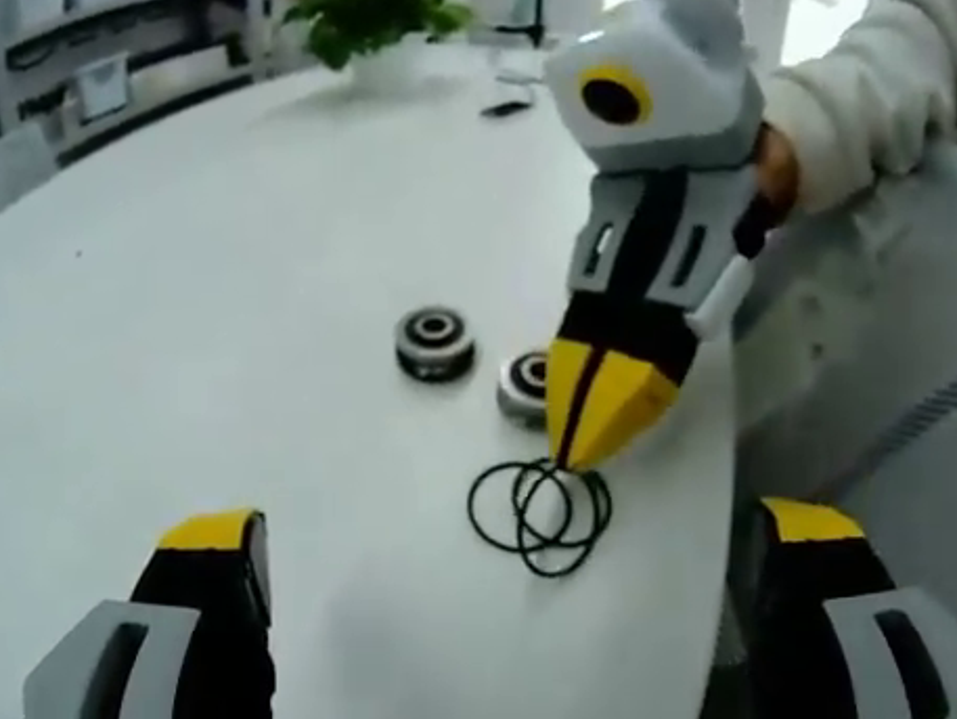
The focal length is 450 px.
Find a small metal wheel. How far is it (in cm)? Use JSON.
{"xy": [436, 346], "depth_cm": 22.5}
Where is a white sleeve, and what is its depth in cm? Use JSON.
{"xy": [855, 107], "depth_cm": 17.5}
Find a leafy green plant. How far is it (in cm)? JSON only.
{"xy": [375, 3], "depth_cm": 62.5}
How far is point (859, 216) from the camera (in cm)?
22.8
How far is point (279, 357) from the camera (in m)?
0.232
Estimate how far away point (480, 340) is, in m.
0.255
